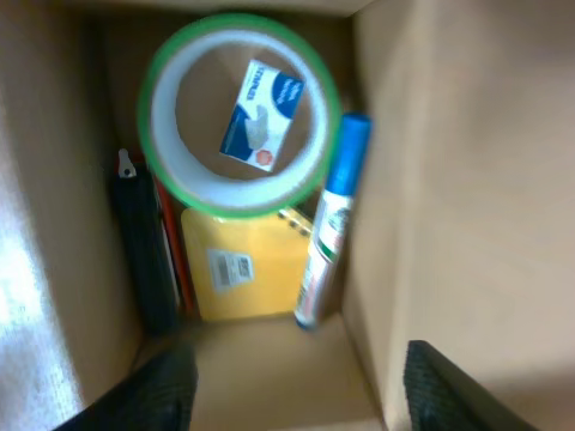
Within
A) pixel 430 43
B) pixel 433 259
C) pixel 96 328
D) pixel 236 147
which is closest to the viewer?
pixel 430 43

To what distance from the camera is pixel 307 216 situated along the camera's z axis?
231 mm

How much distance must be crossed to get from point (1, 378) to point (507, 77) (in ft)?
1.14

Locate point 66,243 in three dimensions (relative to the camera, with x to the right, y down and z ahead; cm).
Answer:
(-8.8, 1.1, 15.7)

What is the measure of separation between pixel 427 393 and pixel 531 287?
11.4 cm

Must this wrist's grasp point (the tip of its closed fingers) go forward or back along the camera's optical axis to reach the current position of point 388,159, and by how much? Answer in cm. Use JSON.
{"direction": "forward", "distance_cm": 5.9}

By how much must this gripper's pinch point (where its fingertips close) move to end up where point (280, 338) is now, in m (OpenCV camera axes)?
(-0.007, 0.041, 0.146)

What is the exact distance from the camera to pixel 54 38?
6.14 inches

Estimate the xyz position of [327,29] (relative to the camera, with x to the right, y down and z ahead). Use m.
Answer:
(0.021, -0.095, 0.196)

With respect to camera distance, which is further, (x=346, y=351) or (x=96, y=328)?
(x=346, y=351)

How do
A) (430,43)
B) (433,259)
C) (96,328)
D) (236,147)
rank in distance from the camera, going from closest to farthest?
(430,43) → (433,259) → (96,328) → (236,147)

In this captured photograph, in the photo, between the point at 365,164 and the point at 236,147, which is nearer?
the point at 365,164

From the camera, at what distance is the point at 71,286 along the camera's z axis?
15.9cm

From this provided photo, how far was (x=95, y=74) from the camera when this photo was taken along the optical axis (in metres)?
0.19

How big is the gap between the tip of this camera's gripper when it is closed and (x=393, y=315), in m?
0.08

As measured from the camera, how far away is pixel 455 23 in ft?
0.40

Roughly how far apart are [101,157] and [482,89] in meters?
0.17

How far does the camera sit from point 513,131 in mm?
136

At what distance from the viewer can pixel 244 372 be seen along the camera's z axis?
0.707 feet

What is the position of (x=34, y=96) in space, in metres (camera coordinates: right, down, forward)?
(-0.089, -0.042, 0.140)

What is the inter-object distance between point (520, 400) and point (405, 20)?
182mm

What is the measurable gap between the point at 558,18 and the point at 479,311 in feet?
0.37

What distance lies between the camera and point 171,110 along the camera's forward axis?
19.2 cm

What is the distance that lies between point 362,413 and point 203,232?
0.13 meters

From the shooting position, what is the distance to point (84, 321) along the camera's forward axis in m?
0.17

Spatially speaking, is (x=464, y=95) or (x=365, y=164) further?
(x=365, y=164)

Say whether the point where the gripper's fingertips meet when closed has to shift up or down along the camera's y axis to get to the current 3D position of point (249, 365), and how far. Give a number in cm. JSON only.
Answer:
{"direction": "down", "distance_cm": 5.0}
